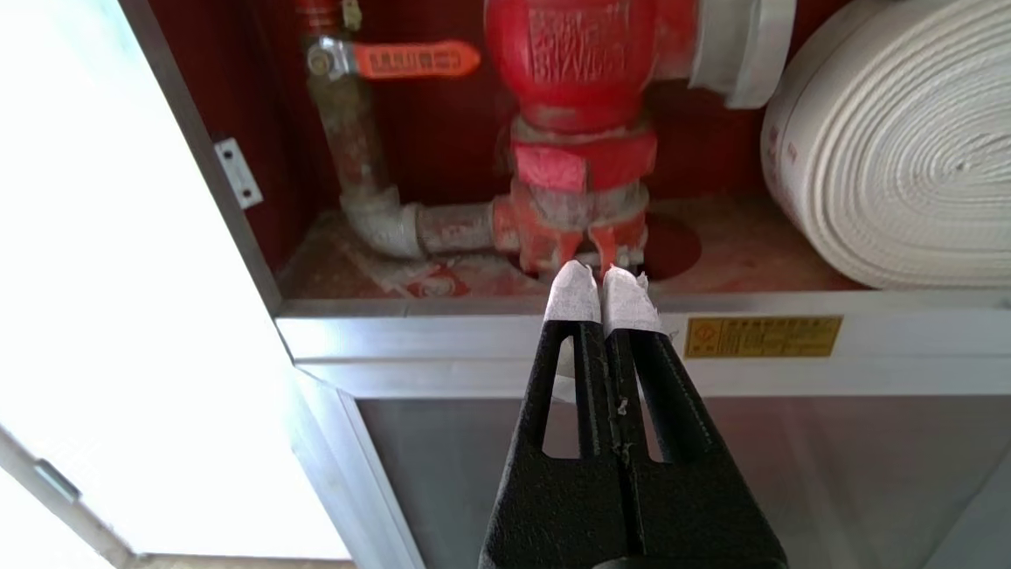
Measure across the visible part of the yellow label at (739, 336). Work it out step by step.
Actual size ≈ 9.2 cm
Edge pixels: (686, 337), (836, 336)
Apparent size = √((836 - 686)² + (337 - 336)²) = 150 px
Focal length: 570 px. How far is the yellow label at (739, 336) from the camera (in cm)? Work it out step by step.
Distance = focal length · actual size / apparent size = 570 · 9.2 / 150 = 35.0 cm
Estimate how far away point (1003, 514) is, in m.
0.46
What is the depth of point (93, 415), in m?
0.81
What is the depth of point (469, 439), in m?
0.44
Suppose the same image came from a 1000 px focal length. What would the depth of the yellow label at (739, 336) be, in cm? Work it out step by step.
Distance = focal length · actual size / apparent size = 1000 · 9.2 / 150 = 61.3 cm
